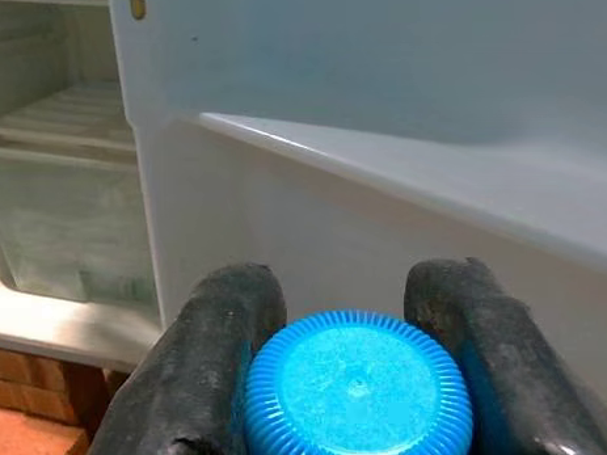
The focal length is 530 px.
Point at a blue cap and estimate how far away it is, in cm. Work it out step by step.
Location: (361, 420)
Endpoints: (247, 434), (471, 434)
Size in pixels = 471 − 247 = 224 px
Real size ≈ 2.8 cm
Distance = focal length × real size ÷ size in pixels = 530 × 2.8 ÷ 224 = 6.6 cm
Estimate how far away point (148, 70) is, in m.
0.316
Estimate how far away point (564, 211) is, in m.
0.197
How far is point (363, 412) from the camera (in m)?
0.066
